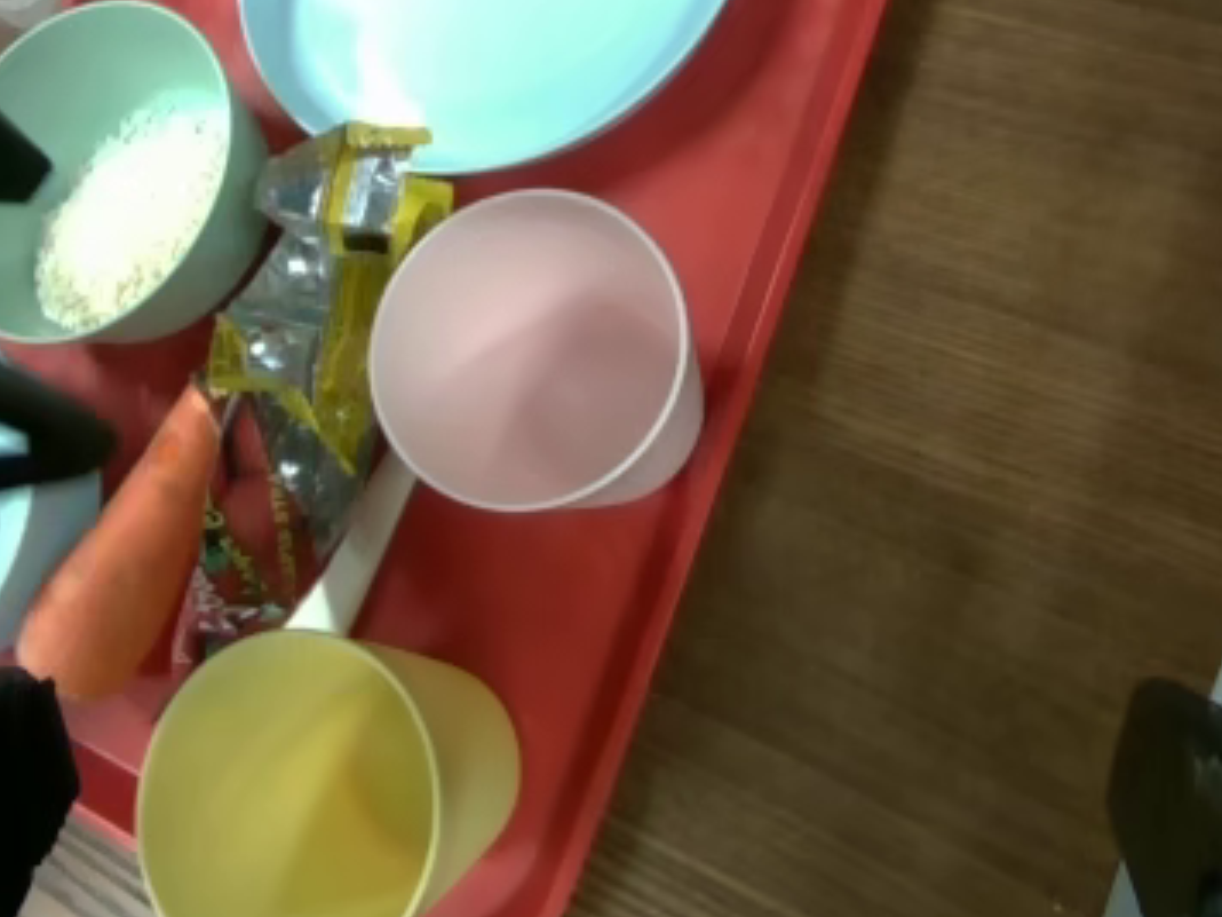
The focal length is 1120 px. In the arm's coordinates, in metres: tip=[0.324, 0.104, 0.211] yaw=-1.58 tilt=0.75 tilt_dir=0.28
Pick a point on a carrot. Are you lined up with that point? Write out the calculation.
Carrot: pixel (114, 595)
Where the gripper would land, going straight down: (795, 669)
Gap right in the image: about -0.196 m
Gap up in the image: about 0.018 m
Image right, in the arm's axes = (cos(yaw), sin(yaw)) = (cos(-1.58), sin(-1.58)) = (-0.009, -1.000)
Image up, in the arm's axes = (-sin(yaw), cos(yaw)) = (1.000, -0.009)
Move = gap right * image right + gap up * image up = -0.196 * (-0.009, -1.000) + 0.018 * (1.000, -0.009) = (0.020, 0.196) m
New position = tip + move = (0.324, 0.104) + (0.020, 0.196) = (0.344, 0.300) m
Distance to move = sqrt(0.020^2 + 0.196^2) = 0.197 m
Lined up (within 0.02 m)? 0.197 >= 0.02, so no
